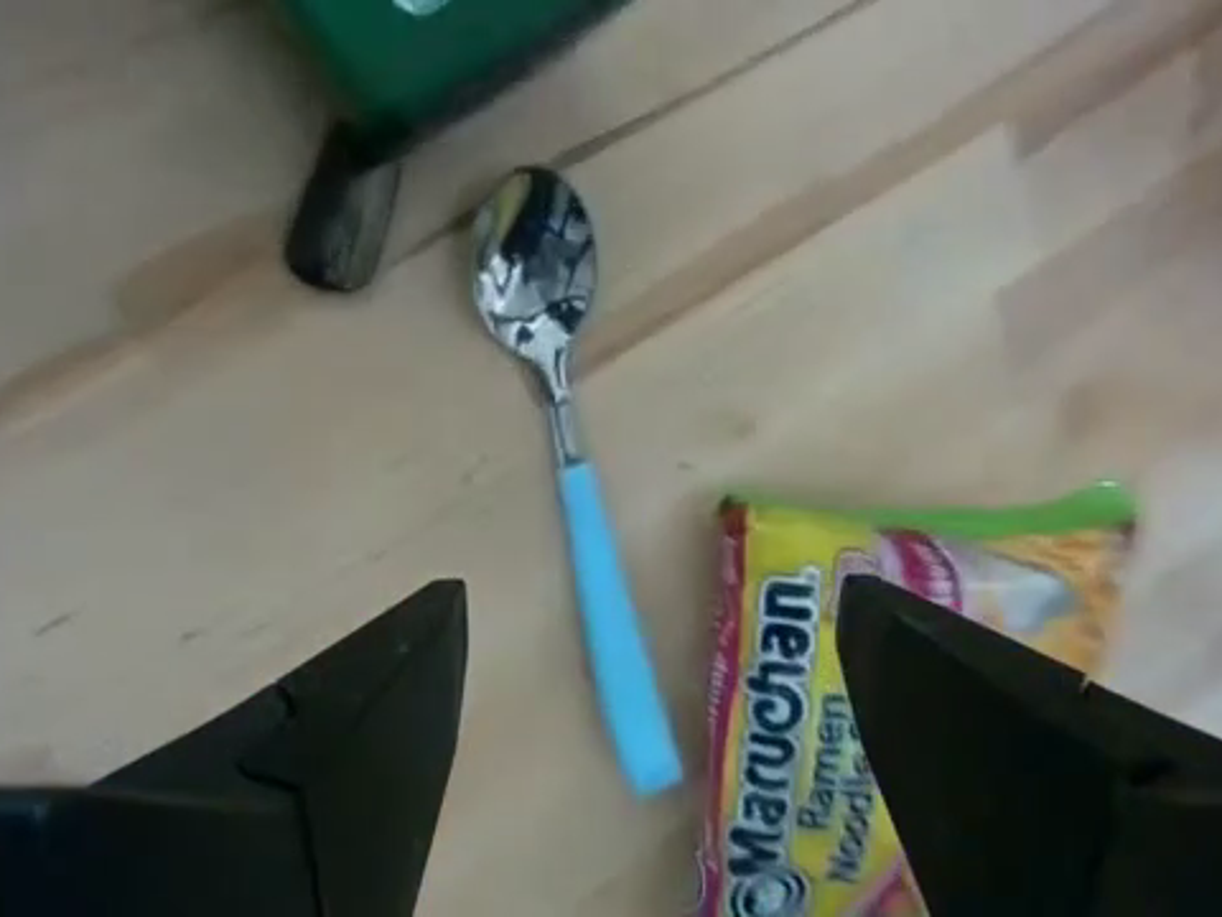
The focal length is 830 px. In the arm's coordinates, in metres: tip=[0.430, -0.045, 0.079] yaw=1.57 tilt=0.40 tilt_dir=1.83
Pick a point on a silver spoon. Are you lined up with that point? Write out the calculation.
Silver spoon: at (533, 227)
Where the gripper would land: (478, 460)
Gap right in the image ≈ 0.010 m
Gap up in the image ≈ 0.051 m
Image right, in the arm's axes = (cos(yaw), sin(yaw)) = (cos(1.57), sin(1.57)) = (0.001, 1.000)
Image up, in the arm's axes = (-sin(yaw), cos(yaw)) = (-1.000, 0.001)
Move = gap right × image right + gap up × image up = 0.010 × (0.001, 1.000) + 0.051 × (-1.000, 0.001) = (-0.051, 0.010) m
Goal = tip + move = (0.430, -0.045) + (-0.051, 0.010) = (0.379, -0.035) m
Distance to move = √((-0.051)² + 0.010²) = 0.052 m
Lined up (within 0.02 m)? 0.052 ≥ 0.02, so no
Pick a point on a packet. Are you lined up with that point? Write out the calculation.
Packet: at (1009, 564)
Where the gripper would land: (478, 460)
Gap right in the image ≈ 0.125 m
Gap up in the image ≈ -0.029 m
Image right, in the arm's axes = (cos(yaw), sin(yaw)) = (cos(1.57), sin(1.57)) = (0.001, 1.000)
Image up, in the arm's axes = (-sin(yaw), cos(yaw)) = (-1.000, 0.001)
Move = gap right × image right + gap up × image up = 0.125 × (0.001, 1.000) + (-0.029) × (-1.000, 0.001) = (0.029, 0.125) m
Goal = tip + move = (0.430, -0.045) + (0.029, 0.125) = (0.459, 0.080) m
Distance to move = √(0.029² + 0.125²) = 0.128 m
Lined up (within 0.02 m)? 0.128 ≥ 0.02, so no
